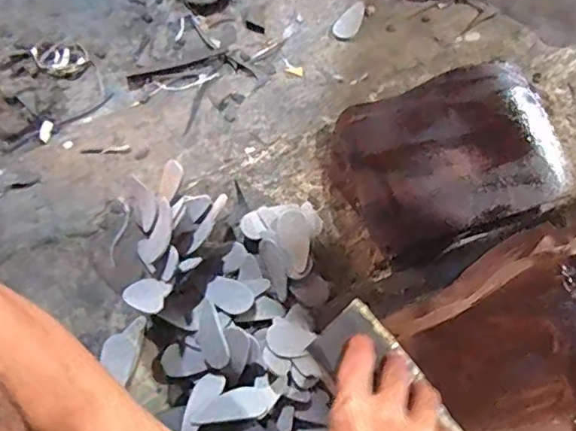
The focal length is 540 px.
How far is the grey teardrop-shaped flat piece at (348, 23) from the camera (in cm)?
80.2
